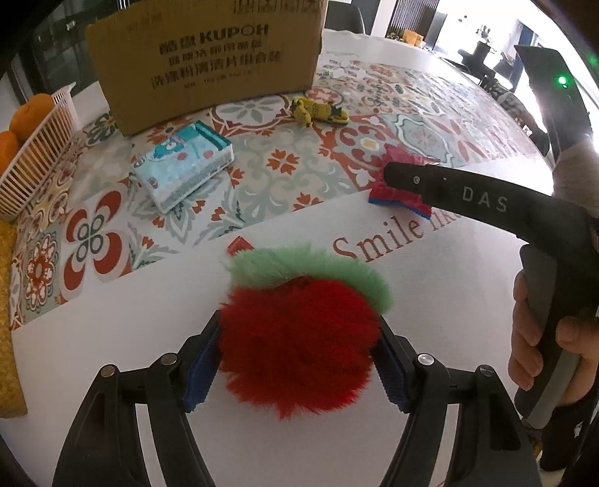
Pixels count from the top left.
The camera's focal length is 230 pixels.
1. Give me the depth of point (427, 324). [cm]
14.2
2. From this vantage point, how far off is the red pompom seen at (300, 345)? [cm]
7.8
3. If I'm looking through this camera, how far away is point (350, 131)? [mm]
208
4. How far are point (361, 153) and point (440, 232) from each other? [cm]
10.3
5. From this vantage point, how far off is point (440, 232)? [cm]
17.3
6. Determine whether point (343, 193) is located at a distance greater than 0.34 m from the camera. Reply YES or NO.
NO
